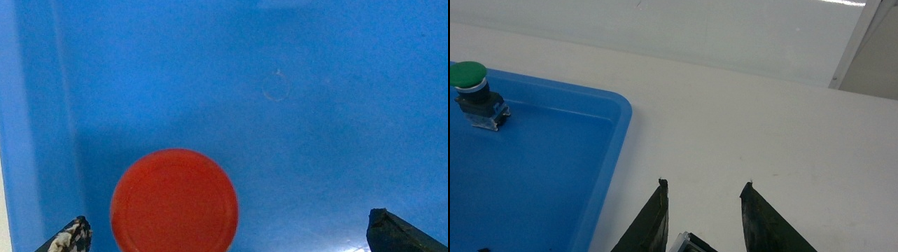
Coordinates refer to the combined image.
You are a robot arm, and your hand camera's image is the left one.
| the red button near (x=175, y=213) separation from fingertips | 2 cm |
